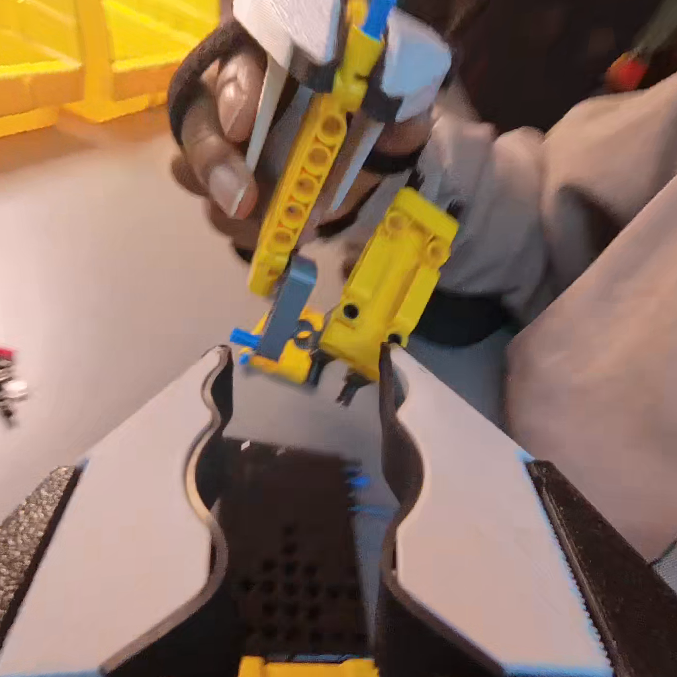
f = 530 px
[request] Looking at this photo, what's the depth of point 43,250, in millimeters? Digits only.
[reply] 324
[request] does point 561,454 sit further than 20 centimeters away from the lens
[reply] yes
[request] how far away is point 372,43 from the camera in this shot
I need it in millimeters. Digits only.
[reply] 126
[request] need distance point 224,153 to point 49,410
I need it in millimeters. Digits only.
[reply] 141
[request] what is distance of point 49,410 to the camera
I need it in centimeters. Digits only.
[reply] 23.2
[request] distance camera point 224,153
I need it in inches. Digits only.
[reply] 7.0
